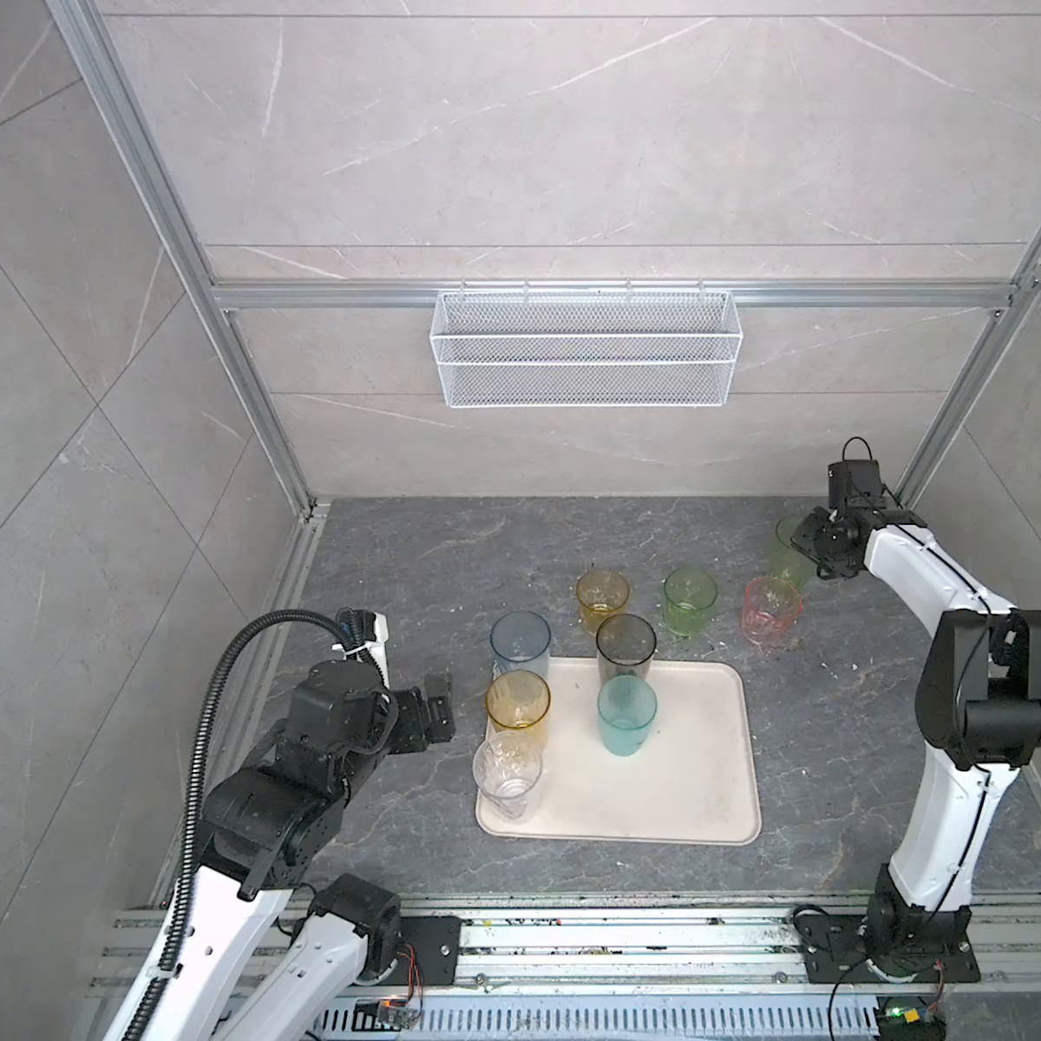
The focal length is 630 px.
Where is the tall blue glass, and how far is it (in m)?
(521, 632), 0.874 m
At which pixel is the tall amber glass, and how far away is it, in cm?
(523, 697), 86.4 cm
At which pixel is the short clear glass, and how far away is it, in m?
(506, 780), 0.879 m
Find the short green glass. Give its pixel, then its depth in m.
(688, 598), 1.046 m
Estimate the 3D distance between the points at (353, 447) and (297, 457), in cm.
12.0
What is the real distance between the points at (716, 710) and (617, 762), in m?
0.171
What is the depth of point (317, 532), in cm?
121.1
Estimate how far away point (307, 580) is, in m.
1.115
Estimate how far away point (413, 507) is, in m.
1.236
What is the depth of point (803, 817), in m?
0.856
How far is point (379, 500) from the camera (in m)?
1.240
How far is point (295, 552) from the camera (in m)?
1.219
